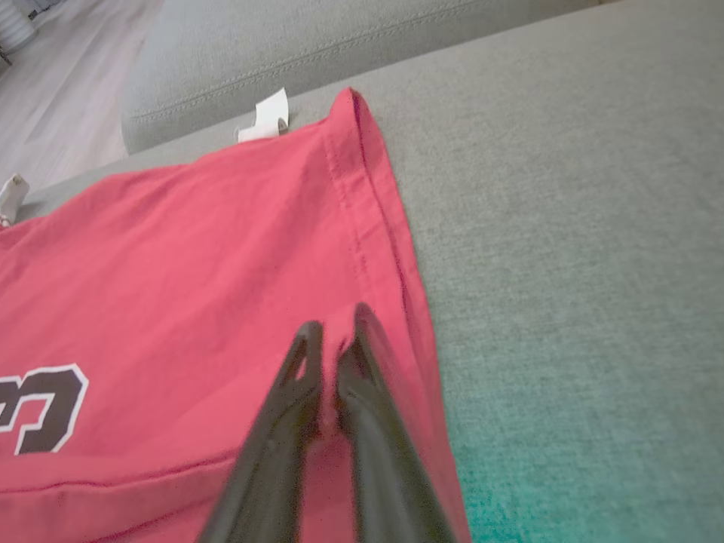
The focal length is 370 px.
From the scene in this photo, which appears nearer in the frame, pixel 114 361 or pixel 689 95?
pixel 114 361

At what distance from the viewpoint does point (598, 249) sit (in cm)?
14.0

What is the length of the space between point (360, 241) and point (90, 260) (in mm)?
154

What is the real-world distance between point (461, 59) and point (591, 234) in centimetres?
16.0

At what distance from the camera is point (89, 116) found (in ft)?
4.256

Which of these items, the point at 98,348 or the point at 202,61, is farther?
the point at 202,61

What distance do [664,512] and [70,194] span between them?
0.362 meters

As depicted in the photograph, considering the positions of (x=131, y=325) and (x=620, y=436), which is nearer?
(x=620, y=436)

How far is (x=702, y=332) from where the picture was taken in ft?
0.386

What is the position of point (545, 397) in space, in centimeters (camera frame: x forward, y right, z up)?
(11.4, 5.5, -3.8)

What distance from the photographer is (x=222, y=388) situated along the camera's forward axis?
0.429ft

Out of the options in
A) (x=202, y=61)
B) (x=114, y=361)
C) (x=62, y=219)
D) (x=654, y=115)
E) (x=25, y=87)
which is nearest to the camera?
(x=114, y=361)

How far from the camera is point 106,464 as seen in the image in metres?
0.114

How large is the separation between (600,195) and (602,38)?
0.132 metres

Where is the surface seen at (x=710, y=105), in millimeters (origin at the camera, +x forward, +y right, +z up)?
(173, 150, 71)

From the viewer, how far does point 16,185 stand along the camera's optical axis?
0.264 metres

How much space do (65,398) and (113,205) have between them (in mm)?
116

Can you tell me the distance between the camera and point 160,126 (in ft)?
1.350

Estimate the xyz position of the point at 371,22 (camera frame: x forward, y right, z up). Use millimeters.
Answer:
(378, 8, 241)

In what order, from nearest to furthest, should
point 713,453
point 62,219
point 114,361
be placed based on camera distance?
point 713,453, point 114,361, point 62,219

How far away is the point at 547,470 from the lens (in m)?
0.103

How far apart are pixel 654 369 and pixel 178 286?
179 mm

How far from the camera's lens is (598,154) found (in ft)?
0.545
